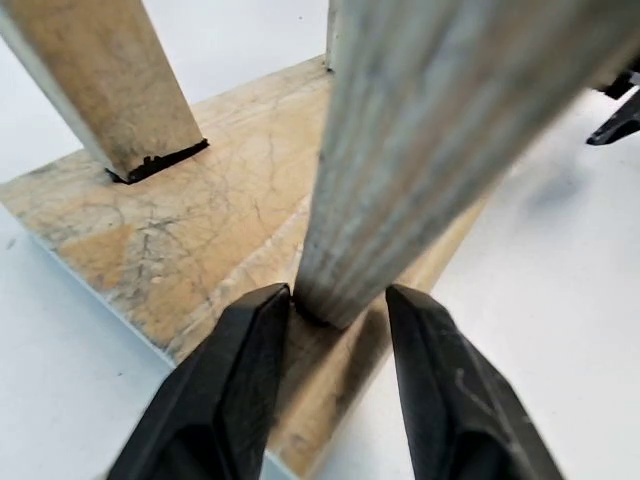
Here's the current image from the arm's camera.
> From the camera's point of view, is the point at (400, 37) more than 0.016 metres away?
yes
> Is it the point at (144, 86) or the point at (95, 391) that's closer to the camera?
the point at (95, 391)
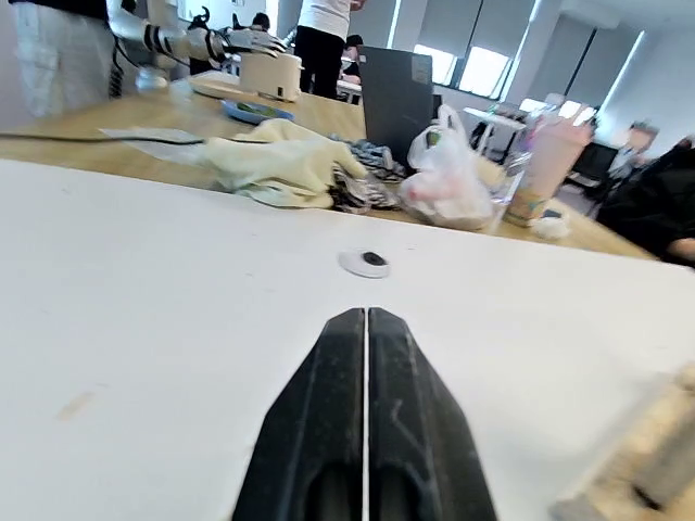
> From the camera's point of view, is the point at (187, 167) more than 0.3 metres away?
yes
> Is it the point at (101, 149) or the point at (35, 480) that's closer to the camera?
the point at (35, 480)
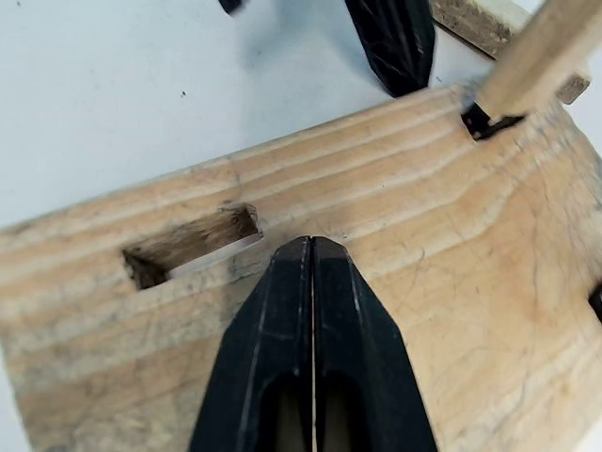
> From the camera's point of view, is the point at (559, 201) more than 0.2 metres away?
no
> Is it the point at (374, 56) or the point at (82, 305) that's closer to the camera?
the point at (82, 305)
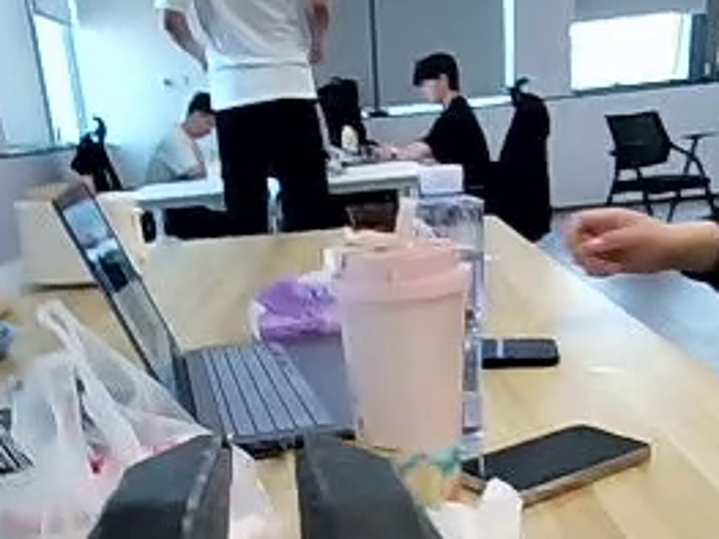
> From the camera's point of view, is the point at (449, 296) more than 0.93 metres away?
no
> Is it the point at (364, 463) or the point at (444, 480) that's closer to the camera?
the point at (364, 463)
